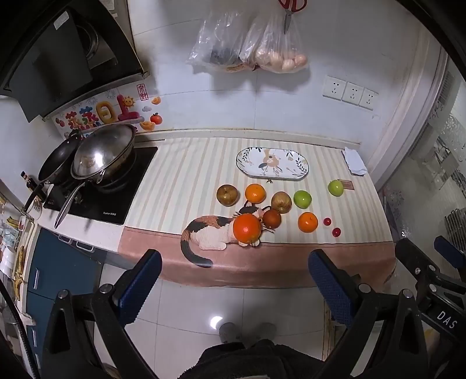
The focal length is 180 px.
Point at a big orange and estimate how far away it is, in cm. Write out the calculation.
Position in the image: (247, 228)
Edge pixels: (247, 213), (247, 245)
Apparent size = 245 − 213 = 32 px
Real size ≈ 8.5 cm
Depth = focal length × real size / apparent size = 180 × 8.5 / 32 = 47.8 cm
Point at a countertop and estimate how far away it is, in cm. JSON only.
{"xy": [181, 175], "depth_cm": 64.5}
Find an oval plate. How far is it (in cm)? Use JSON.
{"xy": [271, 163], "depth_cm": 66.5}
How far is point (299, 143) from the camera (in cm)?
75.0
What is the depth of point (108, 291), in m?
0.07
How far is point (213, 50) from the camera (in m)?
0.36
